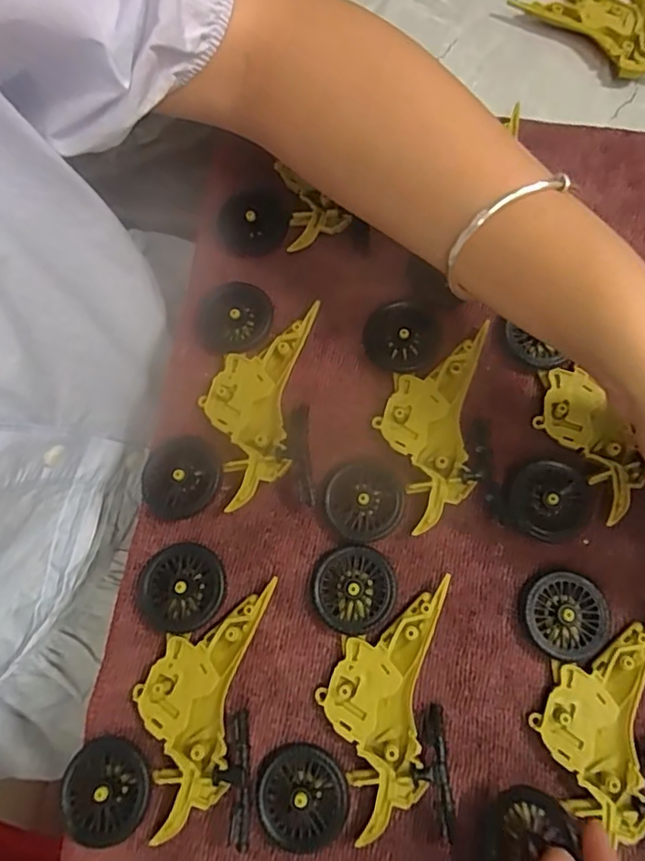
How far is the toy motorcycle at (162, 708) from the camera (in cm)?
24.5
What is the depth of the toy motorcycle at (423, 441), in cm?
27.3
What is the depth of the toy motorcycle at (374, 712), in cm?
24.5
